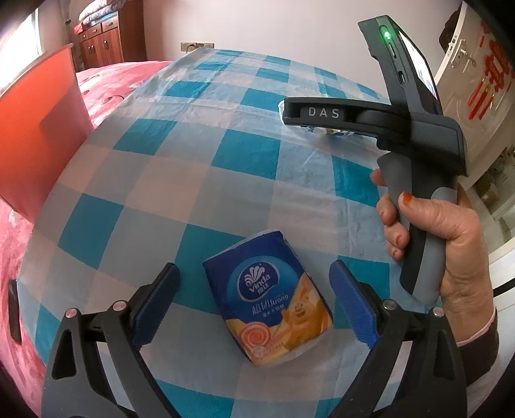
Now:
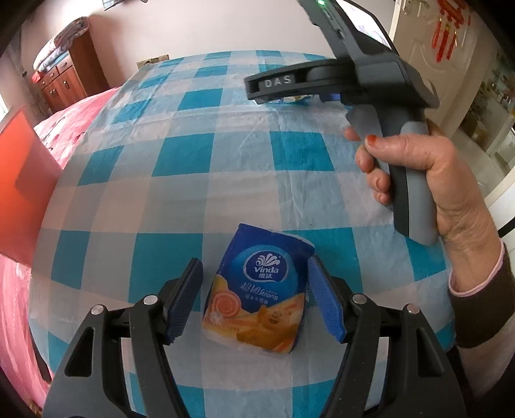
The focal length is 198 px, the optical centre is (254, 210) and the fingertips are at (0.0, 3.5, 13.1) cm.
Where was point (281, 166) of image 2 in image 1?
[341, 193]
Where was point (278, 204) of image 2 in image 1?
[336, 228]
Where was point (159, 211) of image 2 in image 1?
[215, 205]
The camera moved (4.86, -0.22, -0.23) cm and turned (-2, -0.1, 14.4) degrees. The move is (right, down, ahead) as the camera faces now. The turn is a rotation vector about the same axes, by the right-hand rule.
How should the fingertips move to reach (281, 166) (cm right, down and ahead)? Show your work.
Match in image 1: (341, 193)
Lens distortion: too large to triangulate
Depth ≈ 17.0 cm
Right of the camera = (x - centre x) × depth / focal length = (281 - 254) × 17.0 / 198 = 2.3 cm
Down from the camera = (y - centre y) × depth / focal length = (166 - 210) × 17.0 / 198 = -3.8 cm
Offset = (right, down, depth) - fingertips = (2.3, -3.8, 17.0) - (0.0, 3.5, 13.1) = (2.3, -7.3, 3.9) cm
If I closed now, would that point be between the fingertips? no
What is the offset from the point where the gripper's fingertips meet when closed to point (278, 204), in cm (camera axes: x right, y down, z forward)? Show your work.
Match in image 1: (336, 228)
Lens distortion: too large to triangulate
Depth ≈ 15.1 cm
Right of the camera = (x - centre x) × depth / focal length = (278 - 254) × 15.1 / 198 = 1.8 cm
Down from the camera = (y - centre y) × depth / focal length = (204 - 210) × 15.1 / 198 = -0.5 cm
Offset = (right, down, depth) - fingertips = (1.8, -0.5, 15.1) - (0.0, 3.5, 13.1) = (1.8, -4.0, 2.0) cm
If I closed now, would that point be between the fingertips? no
